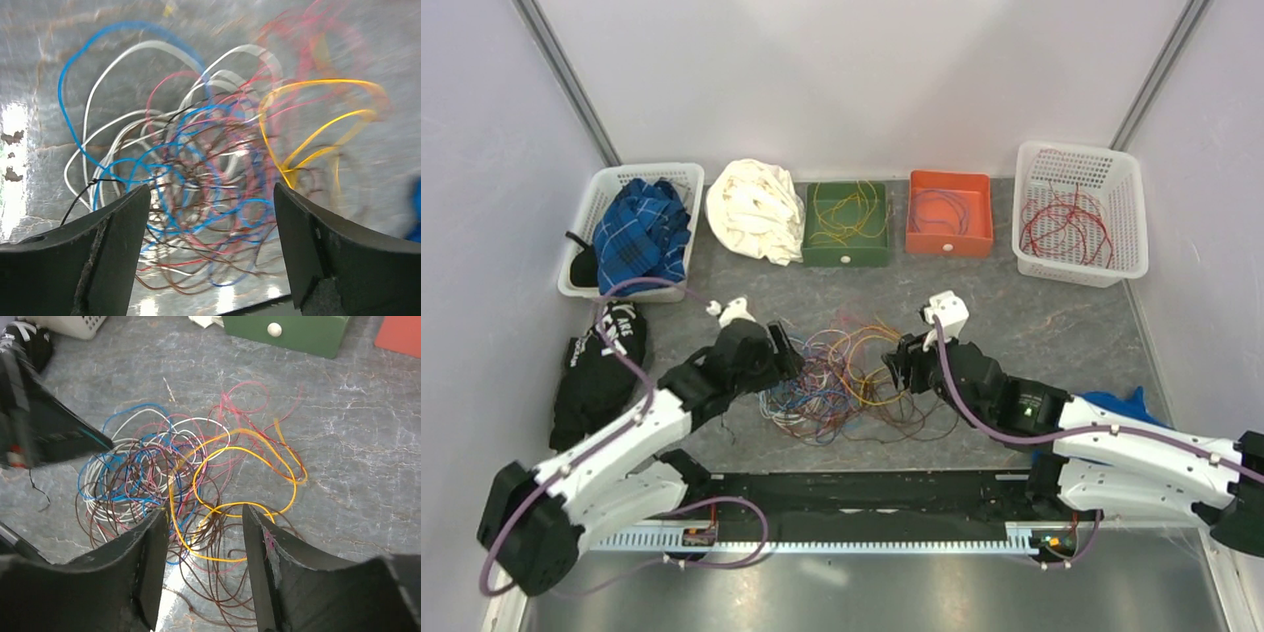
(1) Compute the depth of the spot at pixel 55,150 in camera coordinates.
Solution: 18.7 cm
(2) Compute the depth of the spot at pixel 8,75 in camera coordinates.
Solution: 16.8 cm
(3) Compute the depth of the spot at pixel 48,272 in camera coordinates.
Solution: 5.8 cm
